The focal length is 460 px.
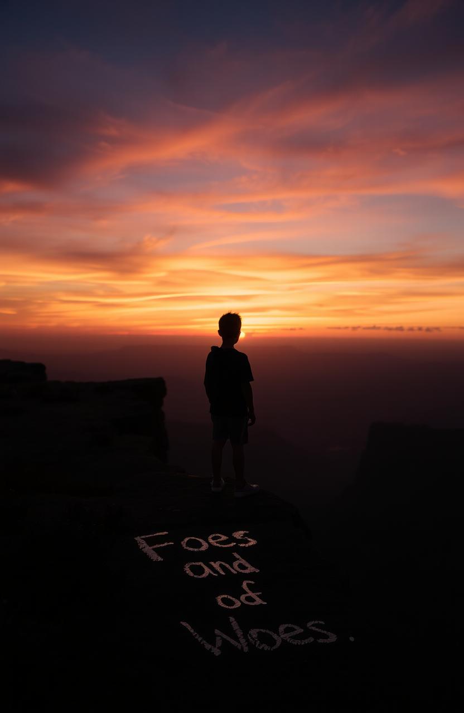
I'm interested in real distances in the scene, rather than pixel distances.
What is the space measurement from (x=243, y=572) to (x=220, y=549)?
1.94 feet

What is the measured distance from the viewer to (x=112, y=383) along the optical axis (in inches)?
786

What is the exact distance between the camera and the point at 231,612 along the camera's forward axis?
4.15 meters

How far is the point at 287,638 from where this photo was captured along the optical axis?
3.83 m

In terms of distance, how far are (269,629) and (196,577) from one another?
1.05m

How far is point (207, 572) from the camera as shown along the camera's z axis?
483 cm

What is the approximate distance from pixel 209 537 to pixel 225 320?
3.12m

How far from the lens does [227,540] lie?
5.64 meters

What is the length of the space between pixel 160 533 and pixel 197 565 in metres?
0.98

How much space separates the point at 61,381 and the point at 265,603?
19.5 m

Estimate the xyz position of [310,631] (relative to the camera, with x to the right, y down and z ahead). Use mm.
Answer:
(675, 2372, 3943)

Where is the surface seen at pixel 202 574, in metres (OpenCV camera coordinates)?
(-0.31, 2.29, 4.80)

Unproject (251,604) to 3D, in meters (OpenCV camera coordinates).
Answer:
(0.18, 2.32, 4.29)

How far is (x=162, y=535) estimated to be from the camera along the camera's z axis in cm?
575

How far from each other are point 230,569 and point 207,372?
316cm

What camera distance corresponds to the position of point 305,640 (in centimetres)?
381

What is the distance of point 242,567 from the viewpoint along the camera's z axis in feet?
16.3

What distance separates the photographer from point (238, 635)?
3836mm
